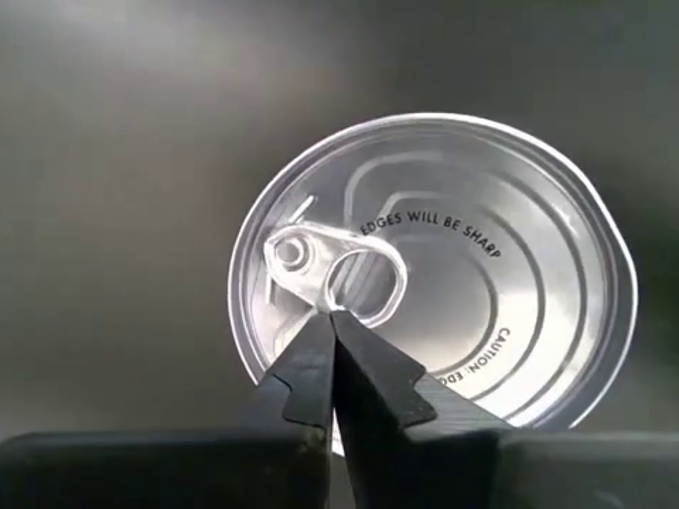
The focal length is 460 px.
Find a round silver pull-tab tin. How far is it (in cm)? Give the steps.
Position in the image: (443, 184)
Edges: (243, 227), (636, 296)
Size in the image = √((636 - 243)² + (296 - 227)²) = 399 px
Actual size ≈ 11.1 cm
Distance from the camera = focal length × actual size / size in the image = 460 × 11.1 / 399 = 12.8 cm
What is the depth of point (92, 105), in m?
0.141
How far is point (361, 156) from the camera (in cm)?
12.7
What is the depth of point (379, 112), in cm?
12.5
